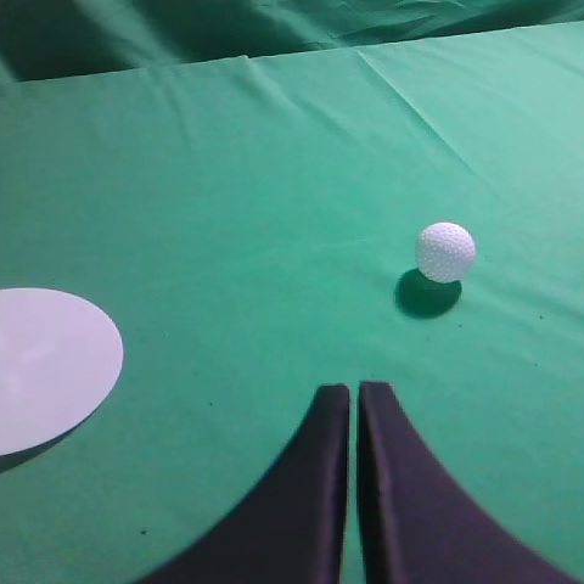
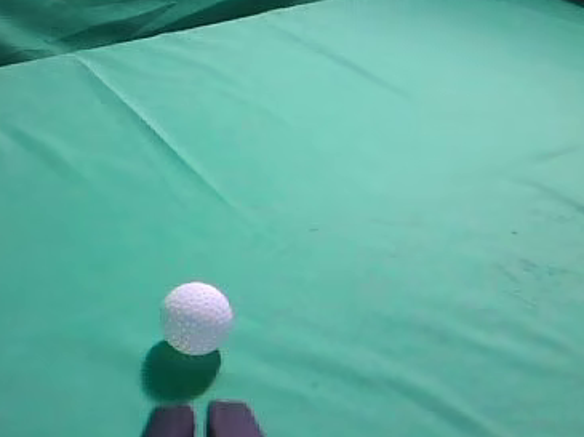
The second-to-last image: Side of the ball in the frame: right.
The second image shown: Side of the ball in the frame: left.
